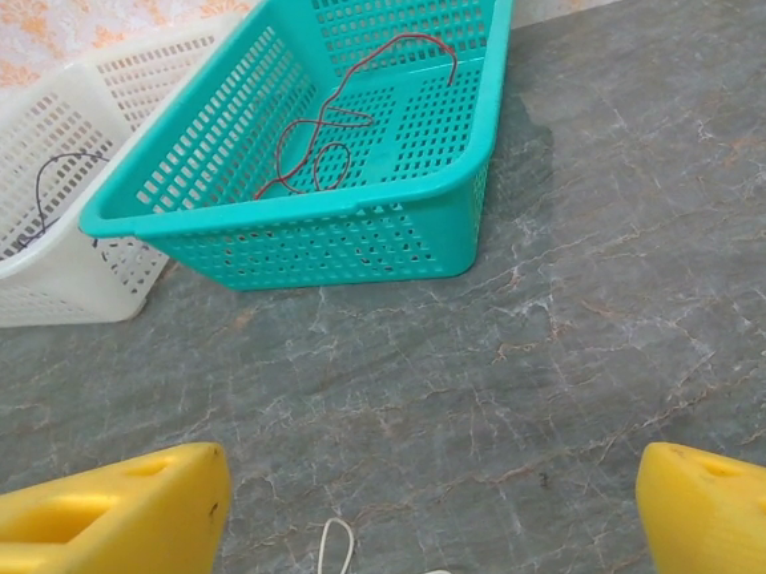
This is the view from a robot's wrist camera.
**In a horizontally flipped print of this photo, which half, left or right, should you tell a friend to check for the part of the white basket located at (60, 279)? Answer in JSON.**
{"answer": "right"}

**For a person standing where the camera is and facing the same way, which hand, left or right, is farther from the white basket located at (60, 279)? Answer in JSON.**
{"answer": "right"}

